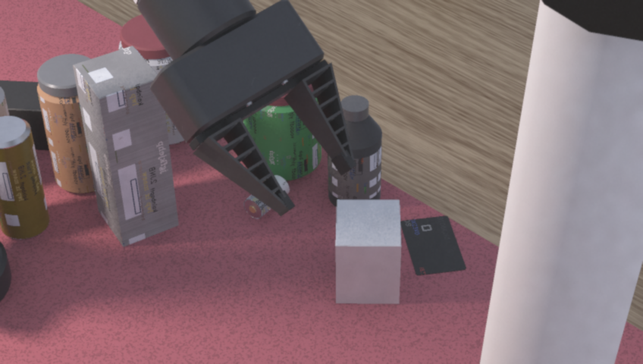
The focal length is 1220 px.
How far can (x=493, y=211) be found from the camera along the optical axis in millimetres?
2257

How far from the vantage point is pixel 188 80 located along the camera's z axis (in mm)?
856

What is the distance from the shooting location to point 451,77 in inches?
101.74

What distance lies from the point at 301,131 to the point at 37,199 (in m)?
0.29

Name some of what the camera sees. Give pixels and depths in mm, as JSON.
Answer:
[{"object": "card", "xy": [432, 246], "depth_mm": 1299}, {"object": "bottle", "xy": [363, 152], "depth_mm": 1291}]

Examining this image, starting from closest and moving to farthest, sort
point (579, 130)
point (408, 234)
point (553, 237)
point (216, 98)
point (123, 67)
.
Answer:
point (579, 130)
point (553, 237)
point (216, 98)
point (123, 67)
point (408, 234)

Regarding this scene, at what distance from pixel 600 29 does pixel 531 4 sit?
232.7 centimetres

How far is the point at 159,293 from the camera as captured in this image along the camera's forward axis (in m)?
1.25

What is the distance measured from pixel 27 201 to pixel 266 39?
0.49 metres

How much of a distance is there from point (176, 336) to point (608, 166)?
27.31 inches

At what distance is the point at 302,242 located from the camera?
130.7cm

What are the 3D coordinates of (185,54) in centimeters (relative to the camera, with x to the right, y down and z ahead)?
(-9.7, -9.1, 86.3)

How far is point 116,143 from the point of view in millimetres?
1220

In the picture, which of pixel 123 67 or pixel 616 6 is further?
pixel 123 67

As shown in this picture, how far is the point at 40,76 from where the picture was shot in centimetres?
129.0

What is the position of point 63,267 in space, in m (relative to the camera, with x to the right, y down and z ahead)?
(-0.272, 0.090, 1.283)

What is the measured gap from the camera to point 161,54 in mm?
1354

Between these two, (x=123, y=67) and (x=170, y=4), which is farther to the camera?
(x=123, y=67)
